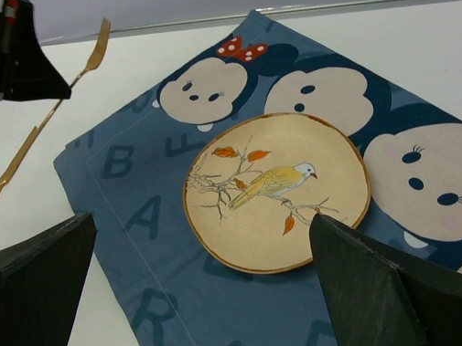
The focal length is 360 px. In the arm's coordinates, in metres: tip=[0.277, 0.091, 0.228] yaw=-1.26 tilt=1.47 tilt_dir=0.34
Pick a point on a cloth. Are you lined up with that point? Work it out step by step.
Cloth: at (216, 327)
Where the gripper would land, going straight down: (283, 329)
Gap right in the picture ≈ -0.065 m
Gap up in the picture ≈ 0.006 m
Picture right, in the arm's axes = (cos(yaw), sin(yaw)) = (cos(-1.26), sin(-1.26)) = (0.306, -0.952)
Picture up, in the arm's axes = (-sin(yaw), cos(yaw)) = (0.952, 0.306)
Move = gap right × picture right + gap up × picture up = -0.065 × (0.306, -0.952) + 0.006 × (0.952, 0.306) = (-0.014, 0.064) m
Goal = tip + move = (0.277, 0.091) + (-0.014, 0.064) = (0.263, 0.155) m
Distance to move = √((-0.014)² + 0.064²) = 0.066 m
Lined up (within 0.02 m)? 0.066 ≥ 0.02, so no
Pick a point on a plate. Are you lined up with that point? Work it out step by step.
Plate: at (259, 183)
Where the gripper would land, going straight down: (283, 329)
Gap right in the picture ≈ -0.007 m
Gap up in the picture ≈ 0.158 m
Picture right, in the arm's axes = (cos(yaw), sin(yaw)) = (cos(-1.26), sin(-1.26)) = (0.306, -0.952)
Picture up, in the arm's axes = (-sin(yaw), cos(yaw)) = (0.952, 0.306)
Move = gap right × picture right + gap up × picture up = -0.007 × (0.306, -0.952) + 0.158 × (0.952, 0.306) = (0.148, 0.055) m
Goal = tip + move = (0.277, 0.091) + (0.148, 0.055) = (0.425, 0.146) m
Distance to move = √(0.148² + 0.055²) = 0.158 m
Lined up (within 0.02 m)? 0.158 ≥ 0.02, so no
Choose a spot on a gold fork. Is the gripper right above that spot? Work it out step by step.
Gold fork: at (98, 55)
Where the gripper would land, going straight down: (283, 329)
Gap right in the picture ≈ -0.164 m
Gap up in the picture ≈ 0.294 m
Picture right, in the arm's axes = (cos(yaw), sin(yaw)) = (cos(-1.26), sin(-1.26)) = (0.306, -0.952)
Picture up, in the arm's axes = (-sin(yaw), cos(yaw)) = (0.952, 0.306)
Move = gap right × picture right + gap up × picture up = -0.164 × (0.306, -0.952) + 0.294 × (0.952, 0.306) = (0.230, 0.246) m
Goal = tip + move = (0.277, 0.091) + (0.230, 0.246) = (0.507, 0.337) m
Distance to move = √(0.230² + 0.246²) = 0.337 m
Lined up (within 0.02 m)? 0.337 ≥ 0.02, so no
